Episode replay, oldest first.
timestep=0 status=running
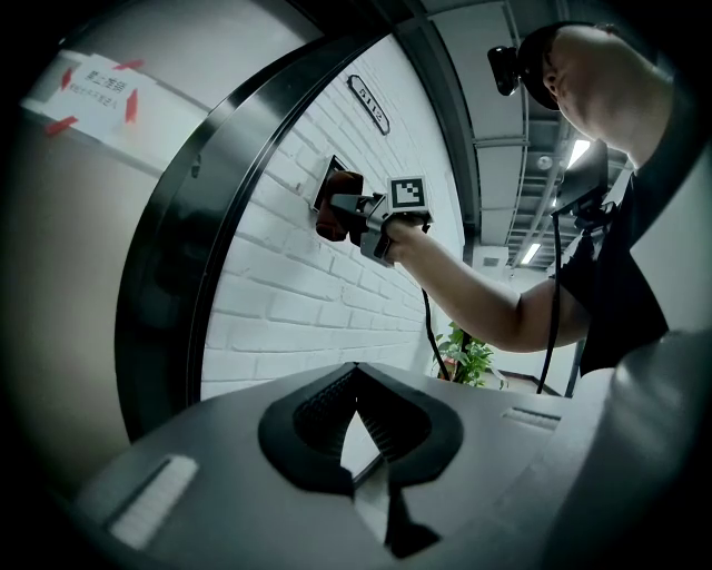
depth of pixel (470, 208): 286.9 centimetres
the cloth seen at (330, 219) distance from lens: 31.9 centimetres
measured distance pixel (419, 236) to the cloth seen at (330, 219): 17.2 centimetres
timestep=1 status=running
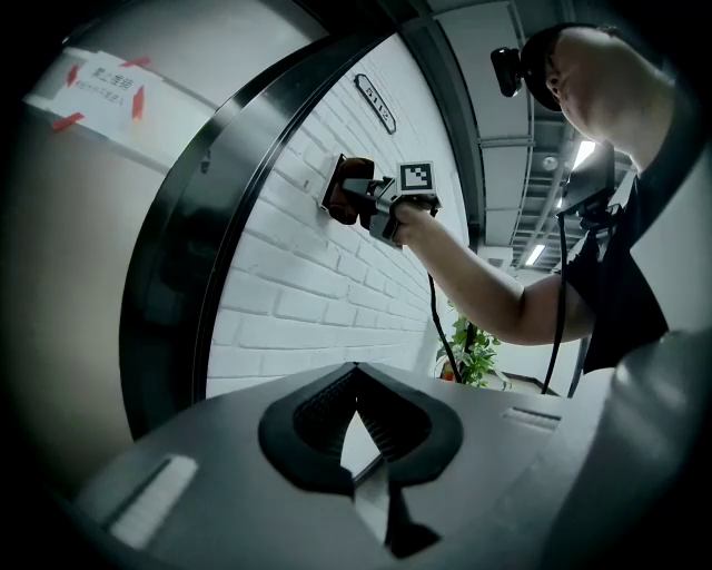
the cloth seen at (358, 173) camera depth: 31.2 centimetres
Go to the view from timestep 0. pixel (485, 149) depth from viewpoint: 135.4 centimetres
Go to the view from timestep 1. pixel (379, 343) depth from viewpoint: 64.0 centimetres
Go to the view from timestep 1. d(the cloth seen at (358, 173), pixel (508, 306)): 37.6 centimetres
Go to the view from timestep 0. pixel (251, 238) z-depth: 25.6 centimetres
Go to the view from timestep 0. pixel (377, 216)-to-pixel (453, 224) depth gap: 180.6 centimetres
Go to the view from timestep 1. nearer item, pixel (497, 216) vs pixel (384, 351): pixel (384, 351)
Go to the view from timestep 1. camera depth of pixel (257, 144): 19.2 centimetres
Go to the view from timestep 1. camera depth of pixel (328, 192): 33.0 centimetres
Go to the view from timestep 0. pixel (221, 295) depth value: 22.7 centimetres
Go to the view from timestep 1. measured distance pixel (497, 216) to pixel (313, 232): 345.7 centimetres
